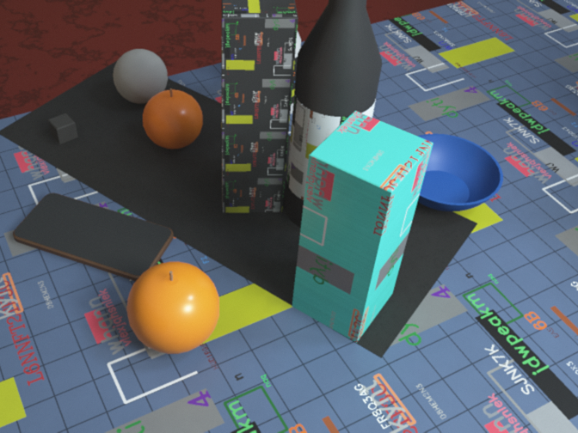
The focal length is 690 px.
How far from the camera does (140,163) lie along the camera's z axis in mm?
787

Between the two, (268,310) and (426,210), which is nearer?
(268,310)

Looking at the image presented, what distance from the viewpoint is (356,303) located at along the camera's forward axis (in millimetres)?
597

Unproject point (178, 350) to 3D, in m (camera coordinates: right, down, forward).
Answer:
(-0.093, 0.114, 0.580)

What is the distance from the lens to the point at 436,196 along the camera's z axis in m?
0.774

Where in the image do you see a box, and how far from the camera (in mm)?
(256,101), 640 mm

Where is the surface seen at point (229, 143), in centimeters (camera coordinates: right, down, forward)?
(-5.8, -7.2, 67.2)

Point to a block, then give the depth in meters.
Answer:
(63, 128), 0.789 meters

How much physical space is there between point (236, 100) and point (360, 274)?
0.655ft

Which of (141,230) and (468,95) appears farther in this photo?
(468,95)

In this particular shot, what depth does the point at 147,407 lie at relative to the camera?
0.570 metres

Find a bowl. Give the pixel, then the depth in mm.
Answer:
(458, 174), 800 mm

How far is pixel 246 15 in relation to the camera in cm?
58.2

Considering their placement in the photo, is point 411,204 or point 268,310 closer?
point 411,204

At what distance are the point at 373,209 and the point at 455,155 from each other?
31.8 cm

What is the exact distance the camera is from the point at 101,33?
90.37 inches

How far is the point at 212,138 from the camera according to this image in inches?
32.56

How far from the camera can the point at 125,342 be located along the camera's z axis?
614 mm

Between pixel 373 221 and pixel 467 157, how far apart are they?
31.3cm

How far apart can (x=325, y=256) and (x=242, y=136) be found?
6.24 inches
